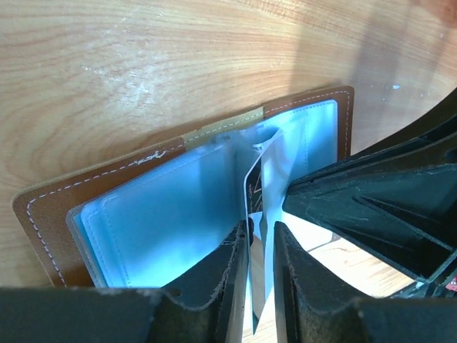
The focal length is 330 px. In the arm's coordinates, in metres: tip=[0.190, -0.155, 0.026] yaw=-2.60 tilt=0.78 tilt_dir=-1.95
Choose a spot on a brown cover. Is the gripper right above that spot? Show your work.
Brown cover: at (42, 203)
Where the gripper would land: (260, 227)
Gap right in the image ~ -0.075 m
Gap up in the image ~ 0.028 m
Image right, in the arm's axes = (cos(yaw), sin(yaw)) = (cos(-2.60), sin(-2.60)) = (-0.857, -0.516)
Image up, in the arm's axes = (-sin(yaw), cos(yaw)) = (0.516, -0.857)
Move = gap right * image right + gap up * image up = -0.075 * (-0.857, -0.516) + 0.028 * (0.516, -0.857) = (0.079, 0.015) m
Goal = tip + move = (0.190, -0.155) + (0.079, 0.015) = (0.269, -0.140) m
Length of the move = sqrt(0.079**2 + 0.015**2) = 0.080 m
Lined up (within 0.02 m)? 0.080 >= 0.02, so no
